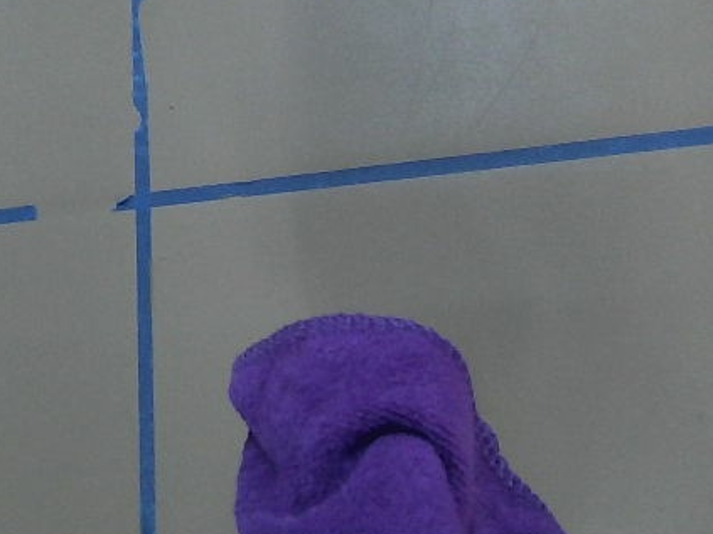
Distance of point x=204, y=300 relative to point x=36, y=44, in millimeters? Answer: 209 mm
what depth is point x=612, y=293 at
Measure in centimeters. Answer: 42.8 cm
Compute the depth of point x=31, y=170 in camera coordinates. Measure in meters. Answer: 0.499 m
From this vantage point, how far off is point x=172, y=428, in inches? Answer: 18.0 in
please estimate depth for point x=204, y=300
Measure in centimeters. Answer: 46.6 cm
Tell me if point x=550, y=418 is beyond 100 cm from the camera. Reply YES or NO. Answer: NO
